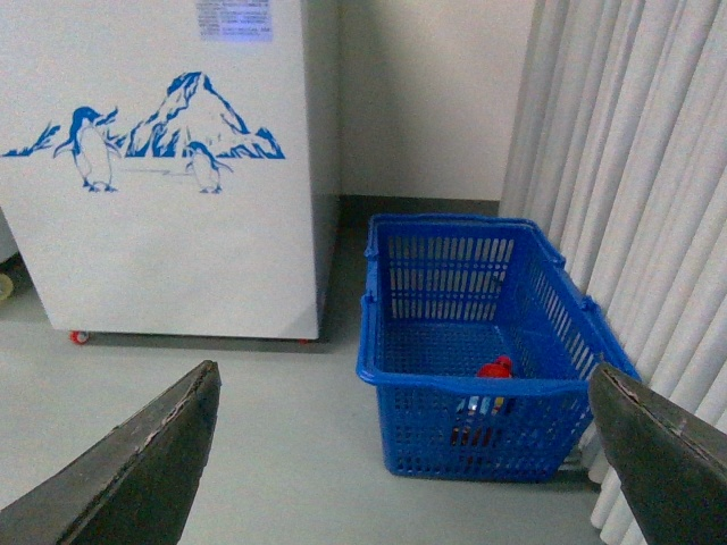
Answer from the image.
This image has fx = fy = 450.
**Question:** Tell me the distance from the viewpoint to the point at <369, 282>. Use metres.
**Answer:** 0.715 metres

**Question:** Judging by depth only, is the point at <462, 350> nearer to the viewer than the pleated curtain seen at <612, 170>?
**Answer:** no

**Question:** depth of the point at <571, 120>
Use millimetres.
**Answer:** 755 millimetres

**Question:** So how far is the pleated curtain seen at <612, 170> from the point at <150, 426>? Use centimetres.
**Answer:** 66.0 centimetres

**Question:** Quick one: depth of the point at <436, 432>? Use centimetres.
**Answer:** 63.9 centimetres

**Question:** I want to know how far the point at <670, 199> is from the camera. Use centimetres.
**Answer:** 49.2 centimetres

